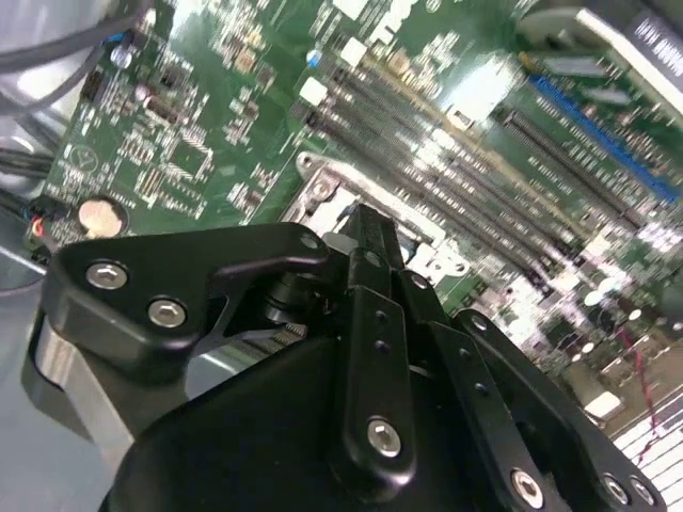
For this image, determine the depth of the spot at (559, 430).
9.0cm from the camera.
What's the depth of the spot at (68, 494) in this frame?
Maybe 28.7cm.
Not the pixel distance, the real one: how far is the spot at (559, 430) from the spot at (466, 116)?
Looks like 14.0cm.
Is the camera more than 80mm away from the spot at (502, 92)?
Yes
